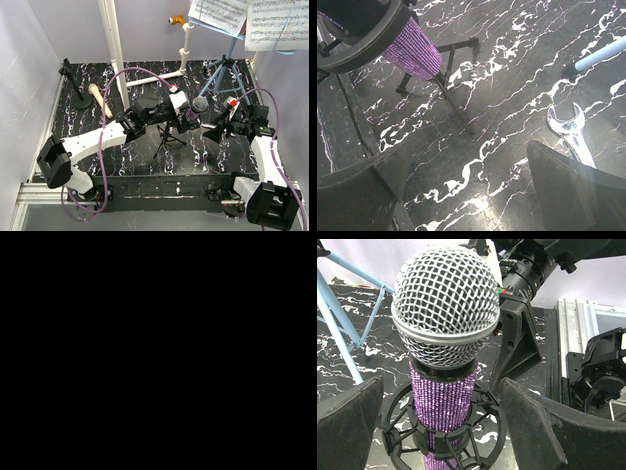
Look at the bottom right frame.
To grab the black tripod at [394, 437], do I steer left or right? left
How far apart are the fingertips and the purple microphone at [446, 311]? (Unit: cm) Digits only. 7.6
